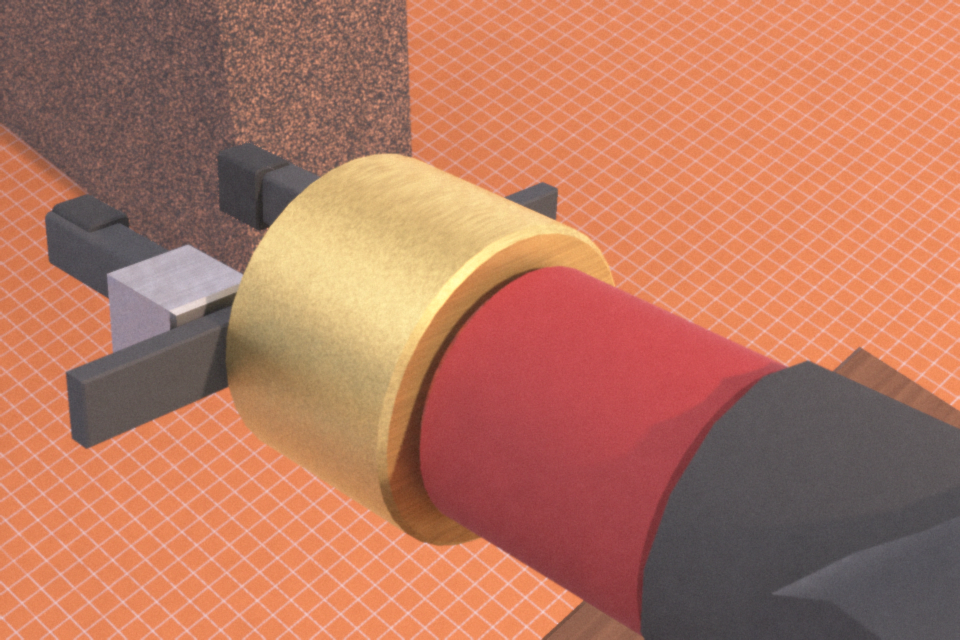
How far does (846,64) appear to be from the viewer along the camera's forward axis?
1.98 meters

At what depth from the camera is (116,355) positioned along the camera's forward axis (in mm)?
325

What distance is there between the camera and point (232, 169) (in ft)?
1.34

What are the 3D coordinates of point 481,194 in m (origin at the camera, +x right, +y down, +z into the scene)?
(0.000, -0.025, 0.336)

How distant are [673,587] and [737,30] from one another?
1.81m

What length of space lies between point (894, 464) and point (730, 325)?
4.776 ft

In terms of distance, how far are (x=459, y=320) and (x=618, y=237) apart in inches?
58.49

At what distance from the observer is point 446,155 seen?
1.87m

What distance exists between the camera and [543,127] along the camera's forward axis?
6.248 ft

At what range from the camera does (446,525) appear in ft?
1.10

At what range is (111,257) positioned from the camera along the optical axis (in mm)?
365

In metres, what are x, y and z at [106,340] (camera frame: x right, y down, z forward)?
(-0.375, 0.021, 1.690)

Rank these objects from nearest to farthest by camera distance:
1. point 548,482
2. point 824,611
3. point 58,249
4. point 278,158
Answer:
1. point 824,611
2. point 548,482
3. point 58,249
4. point 278,158

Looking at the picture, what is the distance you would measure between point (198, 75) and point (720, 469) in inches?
49.89

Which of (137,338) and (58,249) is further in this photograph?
(58,249)

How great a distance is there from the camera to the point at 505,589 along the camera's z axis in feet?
4.91

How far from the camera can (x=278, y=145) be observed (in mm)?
1550

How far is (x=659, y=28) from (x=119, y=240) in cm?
171.2

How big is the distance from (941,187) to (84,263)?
158.7 cm

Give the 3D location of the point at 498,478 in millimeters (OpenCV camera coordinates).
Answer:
(3, 28, 301)

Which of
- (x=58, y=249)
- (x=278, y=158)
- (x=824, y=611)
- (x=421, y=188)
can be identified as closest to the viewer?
(x=824, y=611)

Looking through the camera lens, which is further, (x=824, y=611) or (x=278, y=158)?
(x=278, y=158)

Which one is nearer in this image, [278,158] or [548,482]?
[548,482]
